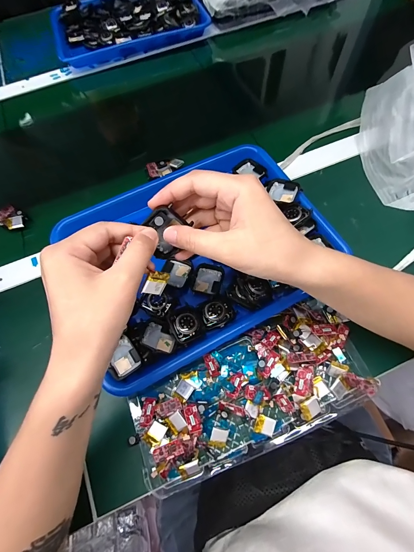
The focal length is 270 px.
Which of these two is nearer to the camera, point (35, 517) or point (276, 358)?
point (35, 517)

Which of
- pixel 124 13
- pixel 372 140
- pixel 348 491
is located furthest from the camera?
pixel 124 13

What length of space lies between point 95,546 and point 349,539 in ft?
2.44

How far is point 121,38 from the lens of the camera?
579 mm

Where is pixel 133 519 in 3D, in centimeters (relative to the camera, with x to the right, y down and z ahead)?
(-18.5, 60.9, 68.8)

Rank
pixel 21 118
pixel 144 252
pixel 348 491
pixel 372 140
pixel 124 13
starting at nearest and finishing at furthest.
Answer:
pixel 144 252 → pixel 348 491 → pixel 372 140 → pixel 124 13 → pixel 21 118

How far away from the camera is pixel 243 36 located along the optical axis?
0.64 metres

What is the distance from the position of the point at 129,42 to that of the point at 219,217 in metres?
0.57

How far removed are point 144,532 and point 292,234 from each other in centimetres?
84.7

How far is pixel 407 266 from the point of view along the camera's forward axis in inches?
13.85

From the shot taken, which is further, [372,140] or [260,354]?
[372,140]

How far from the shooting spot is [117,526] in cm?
68.5

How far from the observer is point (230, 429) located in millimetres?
300

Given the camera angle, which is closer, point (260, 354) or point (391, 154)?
point (260, 354)

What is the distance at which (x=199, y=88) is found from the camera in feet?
6.18

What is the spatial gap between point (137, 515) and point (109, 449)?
0.57m

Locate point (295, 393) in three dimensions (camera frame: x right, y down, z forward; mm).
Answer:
(96, 127, 298)

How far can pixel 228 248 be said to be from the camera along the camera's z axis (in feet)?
0.66

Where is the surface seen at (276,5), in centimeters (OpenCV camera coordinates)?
(15.0, -58.9, 59.8)

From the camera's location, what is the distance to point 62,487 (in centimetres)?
21.4

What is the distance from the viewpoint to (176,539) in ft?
1.36

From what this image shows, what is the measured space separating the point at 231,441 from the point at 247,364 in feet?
0.27

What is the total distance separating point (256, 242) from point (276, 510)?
1.026ft
